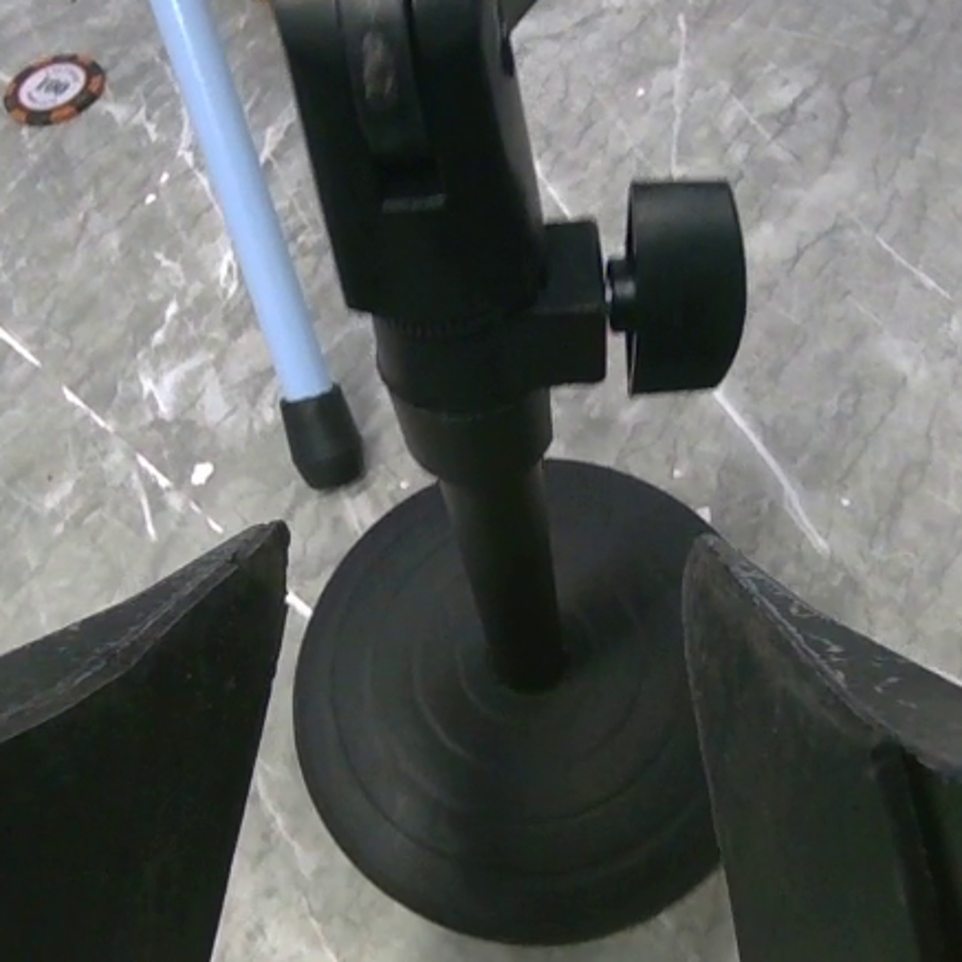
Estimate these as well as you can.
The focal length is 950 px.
Prompt: In the photo, does the small knob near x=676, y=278 sit to the right or to the left of the fingertips?
Response: right

Prompt: which way must the poker chip travel sideways to end up centred in the photo?
Response: right

Prompt: The small knob won't move. To reach it, does the poker chip go up or down in the image?
Response: down

